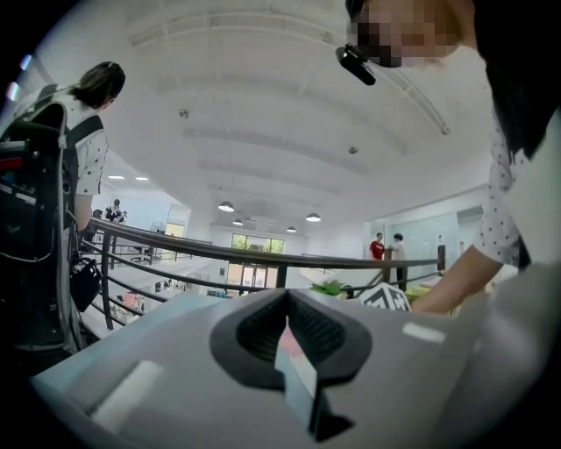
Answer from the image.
Operator: How far into the scene is the spot at [387, 275], counting from the camera (feet)?
Robot: 8.9 ft
Operator: How far into the scene is the spot at [357, 133], counting from the camera (feet)?
Robot: 8.3 ft
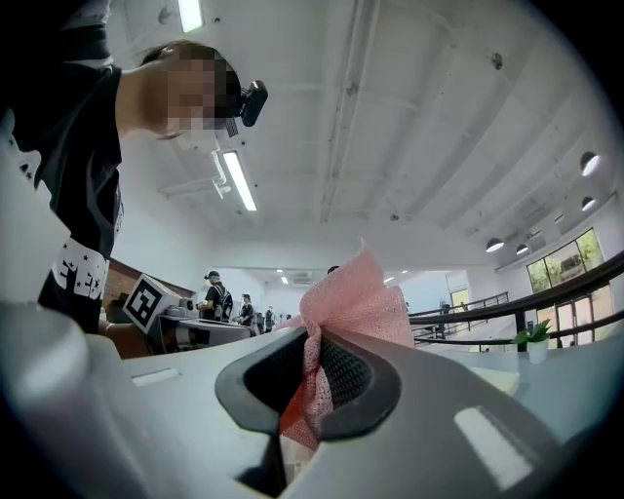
Operator: How far into the scene is the spot at [427, 251], counting from the camera (feet)?
Robot: 12.9 ft
Operator: How far into the scene is the spot at [431, 213], counting from the camera (feet)?
Robot: 12.2 ft
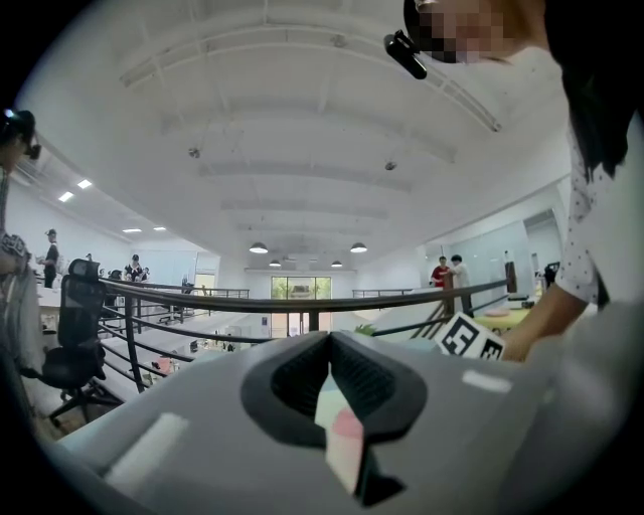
Operator: How far into the scene is the spot at [213, 178], counting from the camera (feet)?
Robot: 10.4 ft
Operator: How far into the scene is the spot at [306, 273], counting from the camera (feet)?
Robot: 21.6 ft
